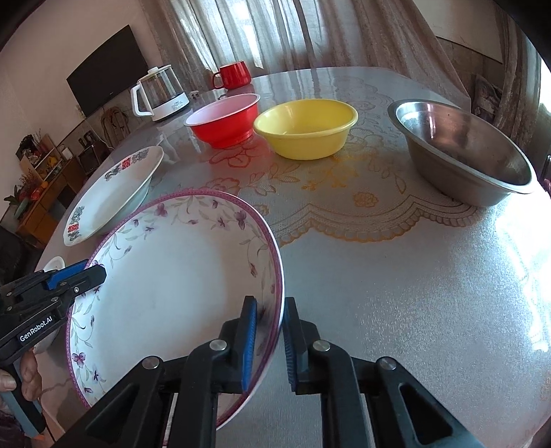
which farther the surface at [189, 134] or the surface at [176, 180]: the surface at [189, 134]
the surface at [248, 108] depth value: 25.1 cm
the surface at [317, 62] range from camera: 135.8 cm
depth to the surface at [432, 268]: 12.3 cm
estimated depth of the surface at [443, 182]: 14.7 cm
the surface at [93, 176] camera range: 46.0 cm
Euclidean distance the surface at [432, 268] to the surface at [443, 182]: 8.1 cm
